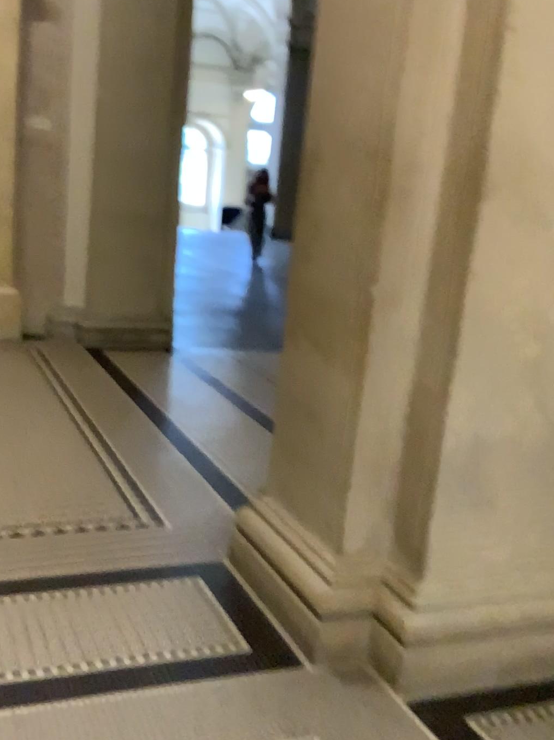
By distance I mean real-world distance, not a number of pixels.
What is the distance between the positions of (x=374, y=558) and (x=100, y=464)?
181 centimetres

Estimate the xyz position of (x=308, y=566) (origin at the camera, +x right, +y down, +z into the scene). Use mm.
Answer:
(97, 594, 2679)

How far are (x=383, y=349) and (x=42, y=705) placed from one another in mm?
1312

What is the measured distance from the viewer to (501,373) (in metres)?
2.47

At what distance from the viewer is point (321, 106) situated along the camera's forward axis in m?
2.79

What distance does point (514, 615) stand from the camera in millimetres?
2624

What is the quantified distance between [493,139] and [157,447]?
8.43 ft

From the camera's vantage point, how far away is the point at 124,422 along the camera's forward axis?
15.5ft

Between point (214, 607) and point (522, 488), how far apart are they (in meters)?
1.03

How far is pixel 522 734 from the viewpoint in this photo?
7.75 ft

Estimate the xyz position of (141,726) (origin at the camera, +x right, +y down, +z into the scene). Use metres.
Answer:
(-0.34, 0.89, 2.18)

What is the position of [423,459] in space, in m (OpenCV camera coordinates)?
(0.41, 0.25, 2.50)

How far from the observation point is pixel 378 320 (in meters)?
2.48

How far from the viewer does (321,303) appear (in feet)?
8.91

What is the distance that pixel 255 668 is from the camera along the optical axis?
2.51 metres

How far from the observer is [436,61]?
7.77 ft

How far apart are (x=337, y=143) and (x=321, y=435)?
878mm

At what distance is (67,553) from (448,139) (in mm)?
1885
